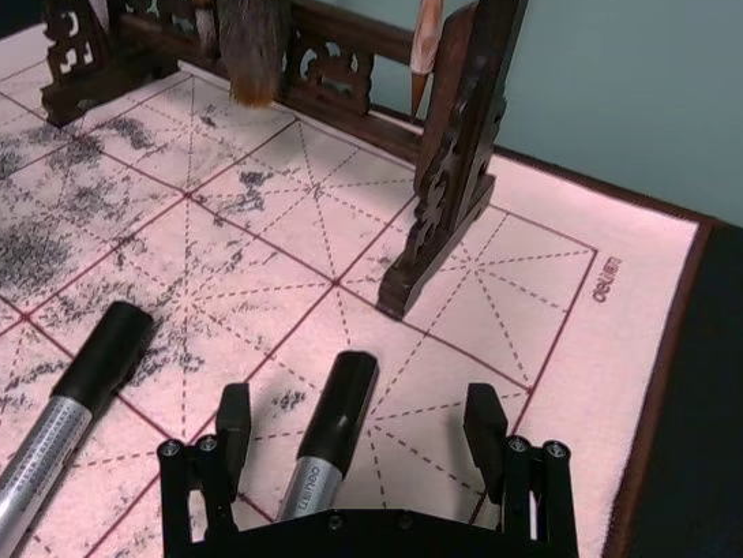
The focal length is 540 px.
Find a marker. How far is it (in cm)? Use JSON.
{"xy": [116, 343], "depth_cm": 21.6}
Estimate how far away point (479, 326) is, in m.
0.25
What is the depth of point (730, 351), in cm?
24.0
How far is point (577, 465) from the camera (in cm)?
20.3
